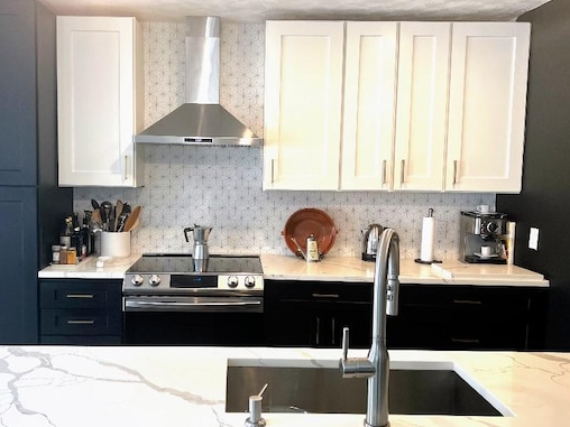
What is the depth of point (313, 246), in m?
3.486
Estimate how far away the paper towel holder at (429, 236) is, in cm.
350.6
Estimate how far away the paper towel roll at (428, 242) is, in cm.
347.5
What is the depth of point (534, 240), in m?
3.199
